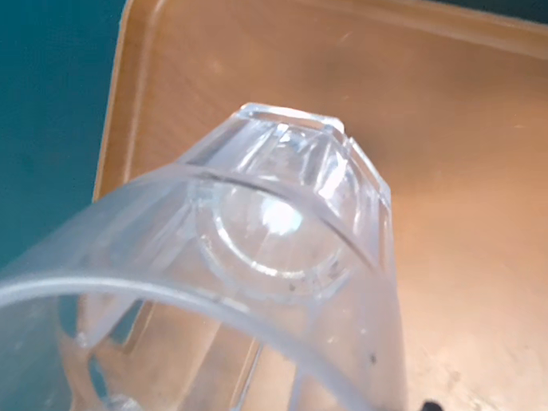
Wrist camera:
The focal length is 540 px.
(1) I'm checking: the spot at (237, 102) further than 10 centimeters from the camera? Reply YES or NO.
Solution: YES
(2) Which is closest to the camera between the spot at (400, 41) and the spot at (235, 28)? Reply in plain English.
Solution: The closer one is the spot at (400, 41).
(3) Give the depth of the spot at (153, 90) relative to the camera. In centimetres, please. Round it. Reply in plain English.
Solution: Roughly 26 centimeters from the viewpoint.
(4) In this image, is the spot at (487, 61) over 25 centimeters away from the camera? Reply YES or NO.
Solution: NO
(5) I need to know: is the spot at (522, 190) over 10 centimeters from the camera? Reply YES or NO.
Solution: YES
